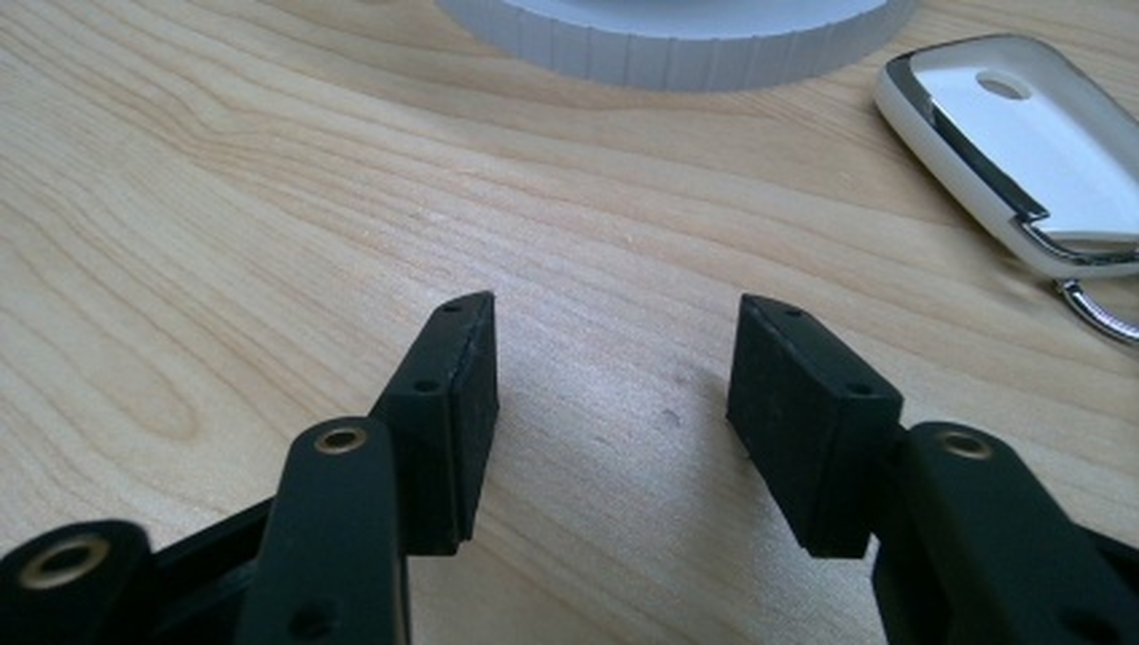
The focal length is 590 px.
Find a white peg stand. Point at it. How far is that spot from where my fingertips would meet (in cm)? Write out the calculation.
Where the fingertips would meet: pixel (614, 356), depth ~ 11.2 cm
White peg stand: pixel (678, 47), depth ~ 14.2 cm
Forward = object depth - fingertip depth = 14.2 - 11.2 = 3.0 cm
Right of the fingertips ~ 1.8 cm
Down from the fingertips ~ -7.4 cm
Distance = sqrt(forward**2 + right**2 + down**2) = sqrt(3.0**2 + 1.8**2 + (-7.4)**2) = 8.2 cm
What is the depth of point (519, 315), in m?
0.119
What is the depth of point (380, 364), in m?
0.113
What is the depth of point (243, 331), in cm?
11.7
